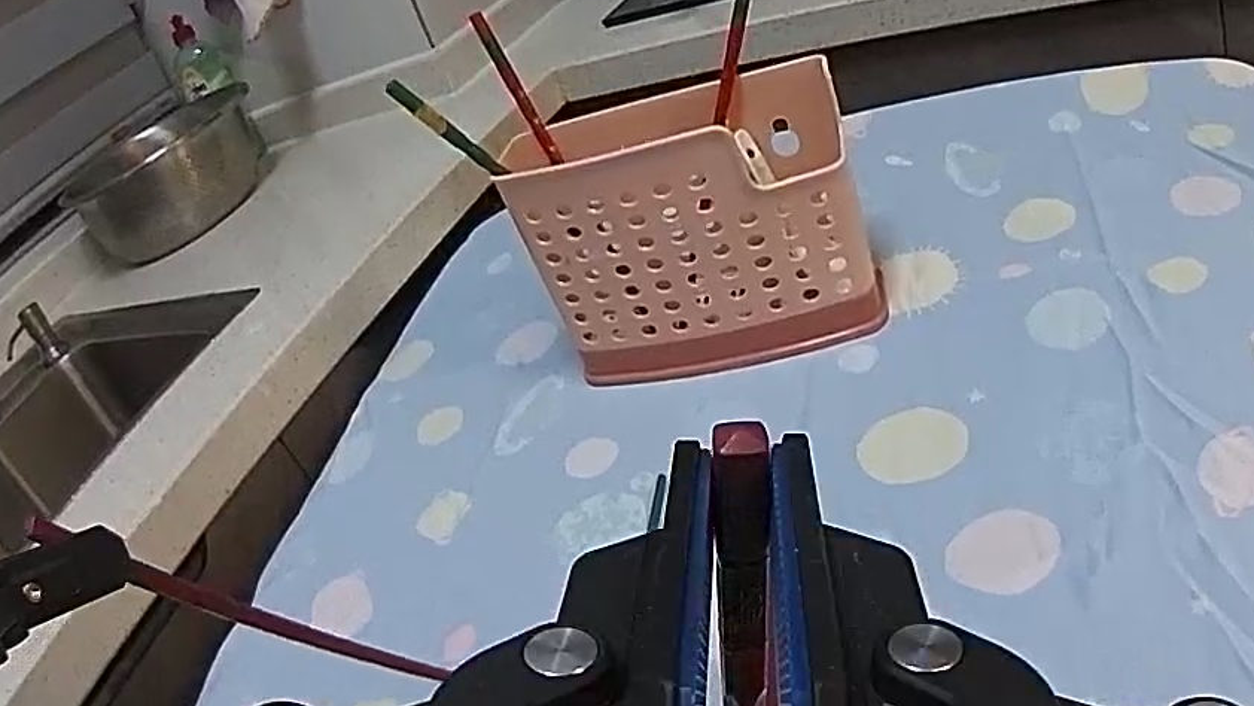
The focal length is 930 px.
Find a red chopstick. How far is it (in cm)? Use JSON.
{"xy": [726, 85], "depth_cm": 49.6}
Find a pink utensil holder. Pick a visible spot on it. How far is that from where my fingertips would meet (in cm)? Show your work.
Where the fingertips would meet: at (752, 498), depth ≈ 12.9 cm
Pink utensil holder: at (676, 267), depth ≈ 49.6 cm
Ahead = object depth - fingertip depth = 49.6 - 12.9 = 36.7 cm
Right of the fingertips ≈ -3.7 cm
Down from the fingertips ≈ -2.4 cm
Distance = √(ahead² + right² + down²) = √(36.7² + (-3.7)² + (-2.4)²) = 37.0 cm
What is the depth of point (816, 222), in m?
0.483
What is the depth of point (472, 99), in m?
0.960
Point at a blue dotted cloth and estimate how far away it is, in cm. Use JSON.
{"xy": [1181, 422], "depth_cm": 38.1}
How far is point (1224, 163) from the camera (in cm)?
53.9
